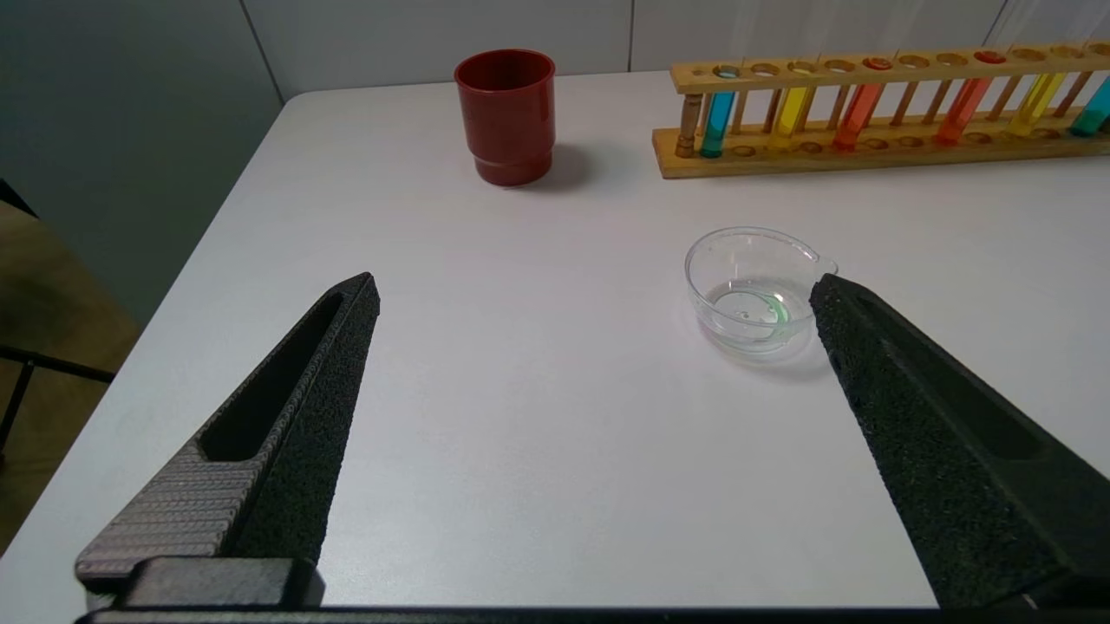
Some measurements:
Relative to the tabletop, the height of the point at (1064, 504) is 9 inches.
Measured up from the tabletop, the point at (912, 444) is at 8 inches.
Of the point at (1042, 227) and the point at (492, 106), the point at (1042, 227) is lower.
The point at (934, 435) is 8 inches above the tabletop.
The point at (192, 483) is 9 inches above the tabletop.
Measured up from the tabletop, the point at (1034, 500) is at 9 inches.
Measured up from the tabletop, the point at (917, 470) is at 8 inches.
